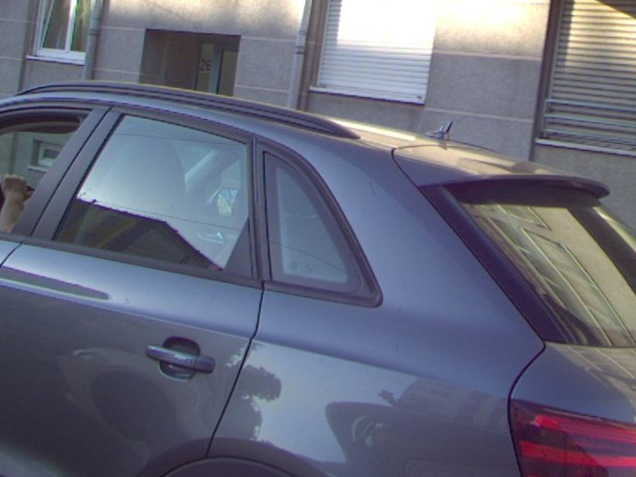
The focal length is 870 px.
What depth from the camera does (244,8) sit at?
10.7 m

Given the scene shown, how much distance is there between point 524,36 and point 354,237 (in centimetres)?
566

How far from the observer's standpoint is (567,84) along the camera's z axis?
8.01 meters

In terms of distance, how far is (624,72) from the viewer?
7.67 m

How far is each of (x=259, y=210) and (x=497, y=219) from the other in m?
0.98

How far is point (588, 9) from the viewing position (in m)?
7.87

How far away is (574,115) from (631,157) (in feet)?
2.35

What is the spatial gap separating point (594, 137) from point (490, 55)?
1.36m

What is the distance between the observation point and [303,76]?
1001 cm

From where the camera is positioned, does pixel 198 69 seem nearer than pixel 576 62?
No

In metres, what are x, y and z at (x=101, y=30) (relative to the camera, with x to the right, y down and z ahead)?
(-3.02, -2.84, 12.47)

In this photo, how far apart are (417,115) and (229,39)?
3.19m

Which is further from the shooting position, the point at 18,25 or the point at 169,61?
the point at 18,25

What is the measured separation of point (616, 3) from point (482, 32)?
1.37 metres

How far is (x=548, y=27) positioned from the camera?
8007 mm

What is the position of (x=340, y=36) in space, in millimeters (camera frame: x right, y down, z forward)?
(272, -2236, 9849)

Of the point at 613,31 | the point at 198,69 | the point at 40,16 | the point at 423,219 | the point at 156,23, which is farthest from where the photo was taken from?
the point at 40,16

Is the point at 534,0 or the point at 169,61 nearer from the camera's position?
the point at 534,0

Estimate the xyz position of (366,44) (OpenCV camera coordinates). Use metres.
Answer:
(0.55, -2.09, 9.61)

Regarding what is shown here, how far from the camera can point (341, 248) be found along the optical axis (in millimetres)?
3184

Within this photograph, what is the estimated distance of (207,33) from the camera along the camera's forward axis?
11070 millimetres

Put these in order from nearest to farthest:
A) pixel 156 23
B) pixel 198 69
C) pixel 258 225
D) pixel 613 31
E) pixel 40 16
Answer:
pixel 258 225, pixel 613 31, pixel 156 23, pixel 198 69, pixel 40 16

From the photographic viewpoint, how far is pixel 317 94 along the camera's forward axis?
9997 mm
